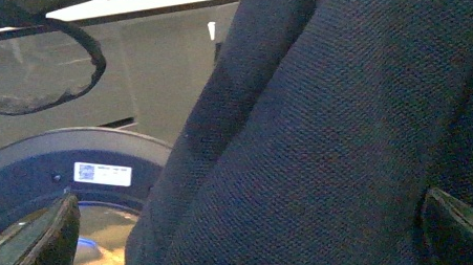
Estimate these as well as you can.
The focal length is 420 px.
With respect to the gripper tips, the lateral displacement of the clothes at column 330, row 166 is 0.017 metres to the right.
